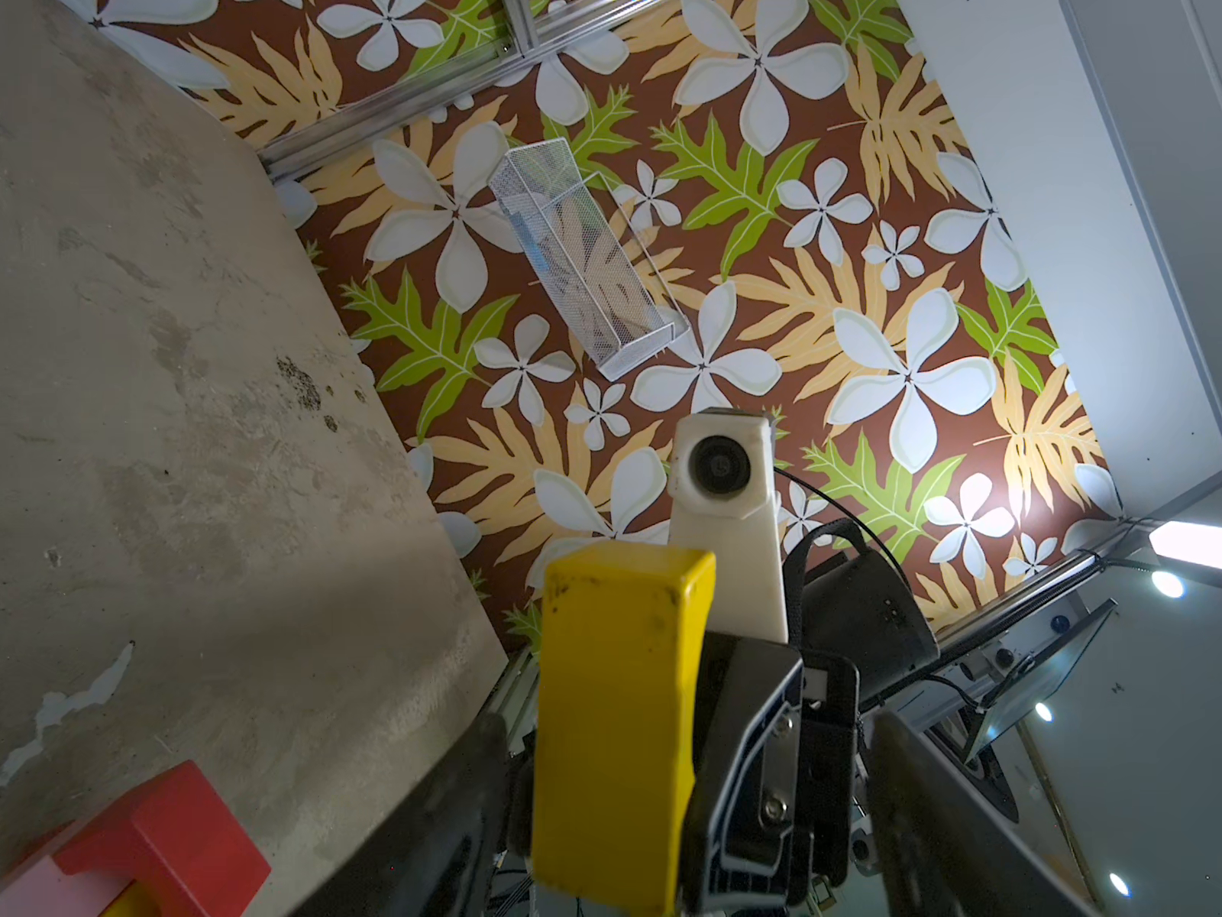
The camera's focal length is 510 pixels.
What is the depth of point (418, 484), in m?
0.670
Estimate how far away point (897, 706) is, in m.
0.735
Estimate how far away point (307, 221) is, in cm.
74.1
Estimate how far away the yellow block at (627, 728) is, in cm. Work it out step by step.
Real span ≈ 2.9 cm
Edges: (538, 719), (690, 735)
Span in the image = √((690 − 538)² + (735 − 719)²) = 153 px
Distance = focal length × real span ÷ span in the image = 510 × 2.9 ÷ 153 = 9.7 cm
